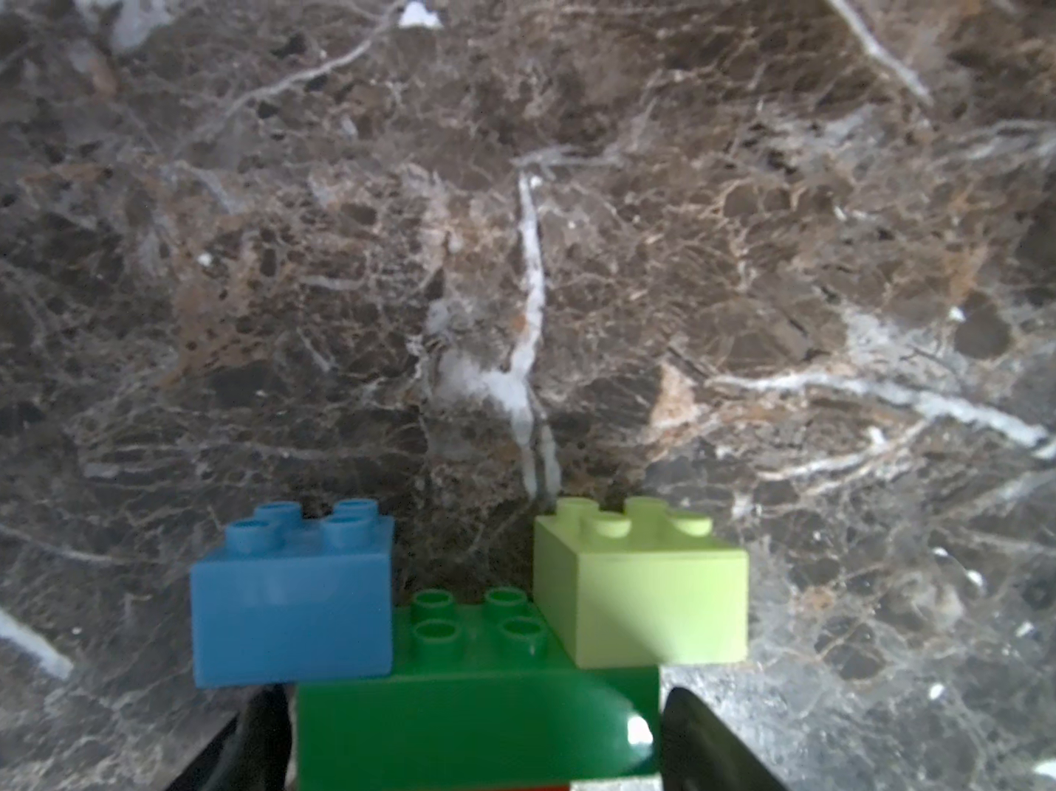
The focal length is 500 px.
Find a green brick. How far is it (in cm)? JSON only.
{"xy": [488, 714], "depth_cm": 8.1}
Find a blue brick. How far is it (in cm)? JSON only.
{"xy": [292, 592], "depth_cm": 7.9}
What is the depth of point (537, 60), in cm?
11.6
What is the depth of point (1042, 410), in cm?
13.1
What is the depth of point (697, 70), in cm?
12.0
